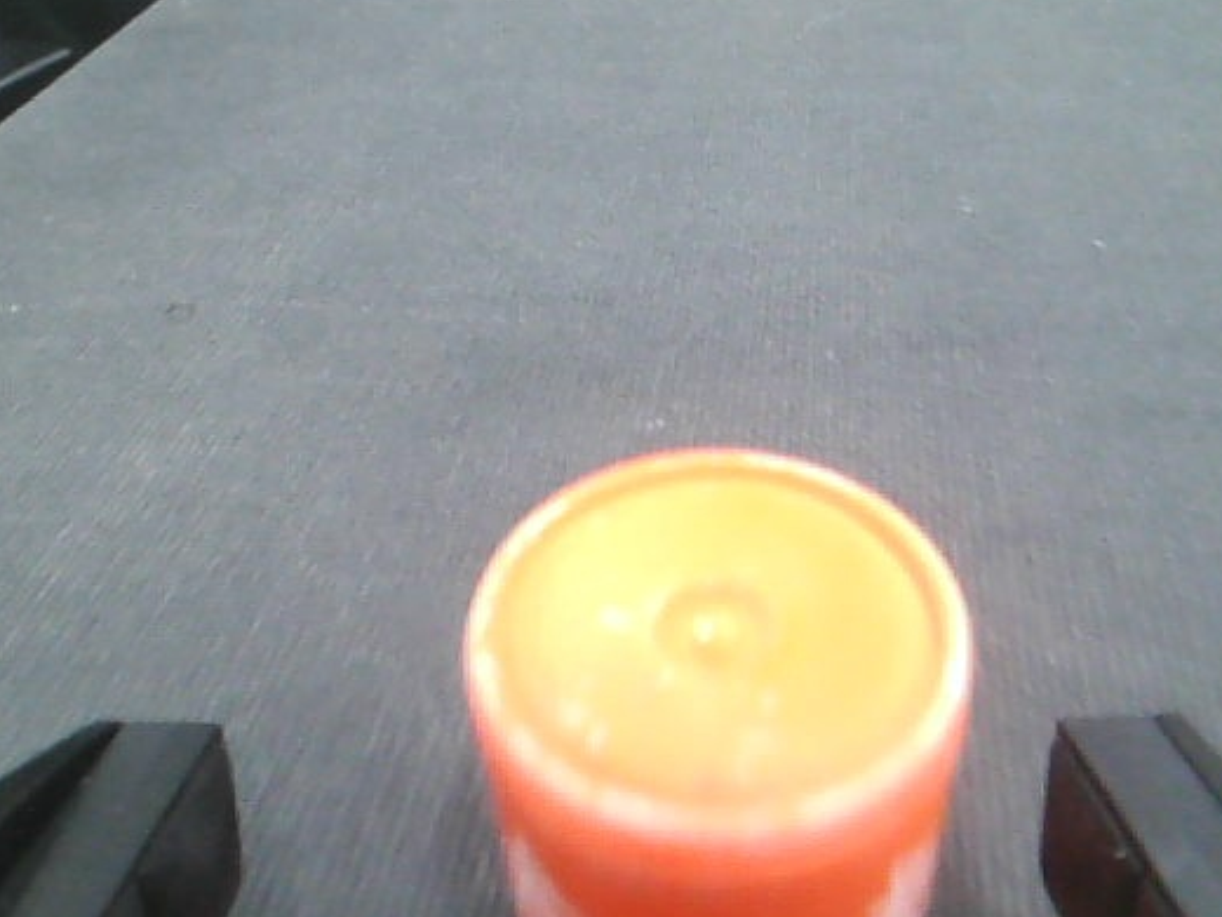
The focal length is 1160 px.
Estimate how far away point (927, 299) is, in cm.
27.8
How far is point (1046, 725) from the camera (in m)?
0.187
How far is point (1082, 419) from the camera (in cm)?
24.5
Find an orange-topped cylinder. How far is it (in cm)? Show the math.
Pixel: (715, 657)
Opposite edges: (487, 761), (955, 761)
Apparent span = 955 - 487 = 468 px
Real span ~ 3.7 cm
Depth = focal length * real span / apparent span = 1160 * 3.7 / 468 = 9.2 cm
